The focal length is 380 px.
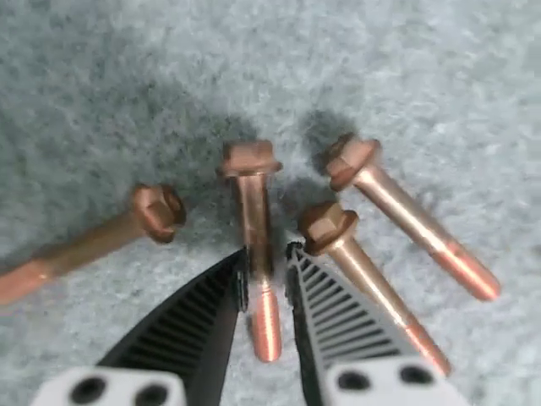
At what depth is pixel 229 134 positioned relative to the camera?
126 millimetres

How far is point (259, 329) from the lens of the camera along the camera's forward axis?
0.127 metres

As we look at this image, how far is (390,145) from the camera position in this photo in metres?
0.129

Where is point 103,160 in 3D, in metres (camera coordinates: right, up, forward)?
(-0.055, 0.014, 0.126)

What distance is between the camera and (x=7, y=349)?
0.429ft

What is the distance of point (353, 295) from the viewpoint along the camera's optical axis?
96mm

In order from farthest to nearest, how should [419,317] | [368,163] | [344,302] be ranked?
1. [419,317]
2. [368,163]
3. [344,302]

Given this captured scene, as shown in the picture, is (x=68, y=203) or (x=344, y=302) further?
(x=68, y=203)

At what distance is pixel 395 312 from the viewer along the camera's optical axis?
4.90 inches

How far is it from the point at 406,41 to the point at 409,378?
0.103m

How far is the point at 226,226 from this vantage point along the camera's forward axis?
129 millimetres

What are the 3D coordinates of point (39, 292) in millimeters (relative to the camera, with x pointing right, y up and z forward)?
(-78, -30, 129)

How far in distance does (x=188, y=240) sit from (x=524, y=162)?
0.387 feet

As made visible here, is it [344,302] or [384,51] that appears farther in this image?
[384,51]

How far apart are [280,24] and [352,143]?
4.6 centimetres

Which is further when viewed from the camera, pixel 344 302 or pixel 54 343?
pixel 54 343

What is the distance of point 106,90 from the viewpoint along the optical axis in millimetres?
123

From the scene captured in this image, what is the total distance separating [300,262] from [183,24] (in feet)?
0.275

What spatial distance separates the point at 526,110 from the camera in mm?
130

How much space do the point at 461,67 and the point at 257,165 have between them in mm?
77

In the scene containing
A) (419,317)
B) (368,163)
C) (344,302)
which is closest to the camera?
(344,302)

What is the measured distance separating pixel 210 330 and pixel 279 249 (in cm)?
4.5

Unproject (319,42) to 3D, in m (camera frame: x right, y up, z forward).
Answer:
(0.016, 0.052, 0.125)
